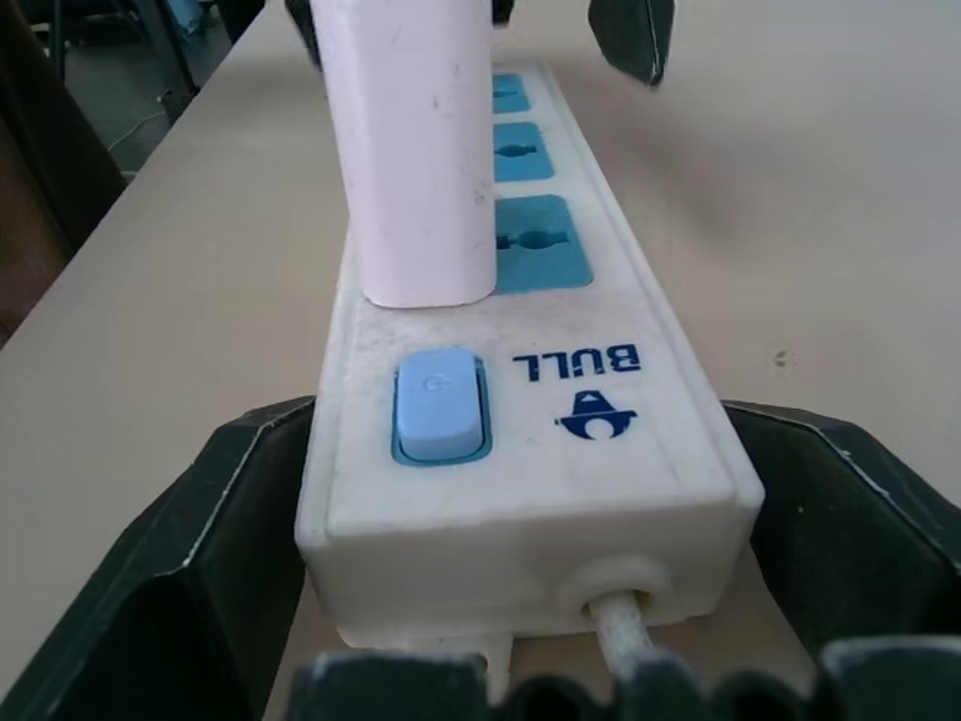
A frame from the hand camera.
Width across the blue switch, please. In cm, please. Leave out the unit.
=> 1.1
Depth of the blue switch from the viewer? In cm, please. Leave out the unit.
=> 7.7
